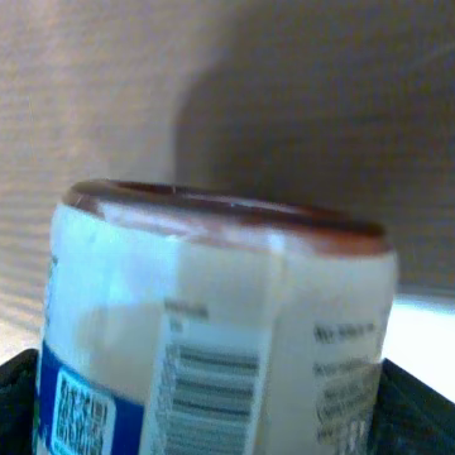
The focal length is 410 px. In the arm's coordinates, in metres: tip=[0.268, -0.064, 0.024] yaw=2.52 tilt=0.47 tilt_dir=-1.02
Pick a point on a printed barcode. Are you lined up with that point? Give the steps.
Printed barcode: pixel (206, 402)
Spot straight below the gripper: (243, 305)
Offset right in the image ≈ 0.016 m, after correcting for the viewing angle (in raw pixels, the point is left of the landing spot)
Offset up in the image ≈ 0.016 m, after correcting for the viewing angle (in raw pixels, the point is below the landing spot)
Image right, in the arm's axes = (cos(yaw), sin(yaw)) = (cos(2.52), sin(2.52)) = (-0.813, 0.582)
Image up, in the arm's axes = (-sin(yaw), cos(yaw)) = (-0.582, -0.813)
Move = offset right · image right + offset up · image up = 0.016 · (-0.813, 0.582) + 0.016 · (-0.582, -0.813) = (-0.022, -0.004) m
New position = tip + move = (0.268, -0.064) + (-0.022, -0.004) = (0.246, -0.068) m
Length of the move = √((-0.022)² + (-0.004)²) = 0.022 m
Lined up (within 0.02 m)? 0.022 ≥ 0.02, so no
